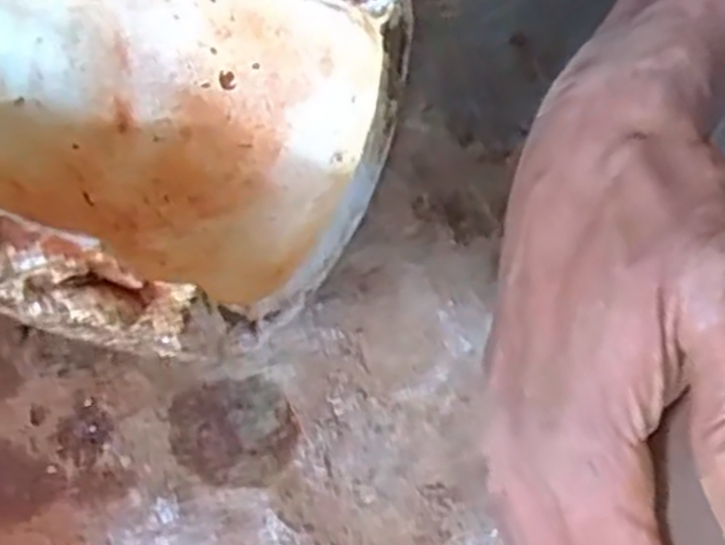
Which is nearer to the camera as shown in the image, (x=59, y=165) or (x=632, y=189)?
(x=632, y=189)

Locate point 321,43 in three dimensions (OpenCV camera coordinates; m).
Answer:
(-0.016, -0.089, 0.357)

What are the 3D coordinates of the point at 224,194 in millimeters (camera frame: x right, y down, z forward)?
(-58, -33, 381)

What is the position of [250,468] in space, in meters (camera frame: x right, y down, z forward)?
(-0.041, 0.071, 0.331)

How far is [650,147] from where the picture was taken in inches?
9.54

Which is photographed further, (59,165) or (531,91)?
(531,91)

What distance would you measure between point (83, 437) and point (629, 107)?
21.9 centimetres

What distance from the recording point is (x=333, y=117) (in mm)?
362

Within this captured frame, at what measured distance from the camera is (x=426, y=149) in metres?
0.424

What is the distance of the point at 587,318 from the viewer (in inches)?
9.09

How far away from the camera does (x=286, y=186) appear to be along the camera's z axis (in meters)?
0.367

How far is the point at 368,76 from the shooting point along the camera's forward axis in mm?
348

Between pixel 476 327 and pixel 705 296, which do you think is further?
pixel 476 327

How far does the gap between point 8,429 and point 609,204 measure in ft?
0.747

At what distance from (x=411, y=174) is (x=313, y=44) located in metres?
0.082

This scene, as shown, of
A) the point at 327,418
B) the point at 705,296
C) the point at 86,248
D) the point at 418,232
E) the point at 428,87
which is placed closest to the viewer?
the point at 705,296

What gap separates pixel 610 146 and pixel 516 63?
0.229 meters

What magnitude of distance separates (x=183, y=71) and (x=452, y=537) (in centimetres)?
21.9

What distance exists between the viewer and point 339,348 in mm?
364

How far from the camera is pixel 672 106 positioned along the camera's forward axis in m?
0.251

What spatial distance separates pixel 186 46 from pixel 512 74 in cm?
16.7

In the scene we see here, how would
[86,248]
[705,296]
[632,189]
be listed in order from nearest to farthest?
[705,296], [632,189], [86,248]

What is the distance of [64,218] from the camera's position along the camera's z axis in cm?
36.4
